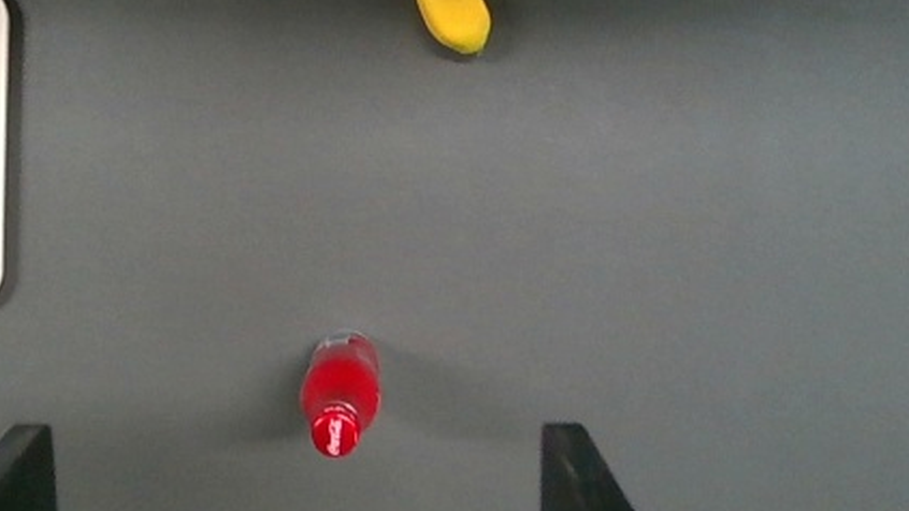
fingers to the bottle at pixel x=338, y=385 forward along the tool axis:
35 cm.
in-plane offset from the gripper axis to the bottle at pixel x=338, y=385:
1 cm right, then 14 cm down.
